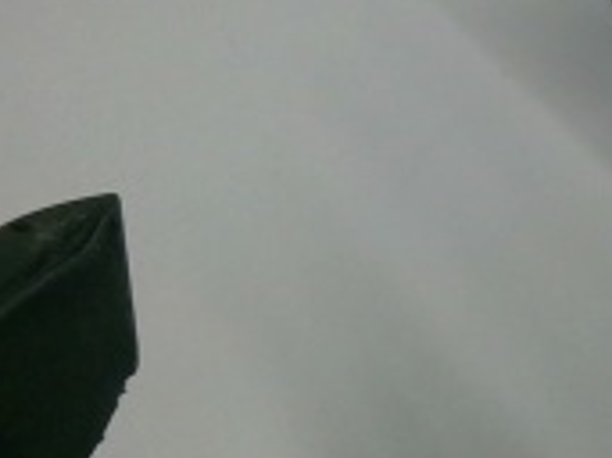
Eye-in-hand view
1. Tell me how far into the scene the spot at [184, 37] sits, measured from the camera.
About 267 mm
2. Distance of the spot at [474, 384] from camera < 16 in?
Yes
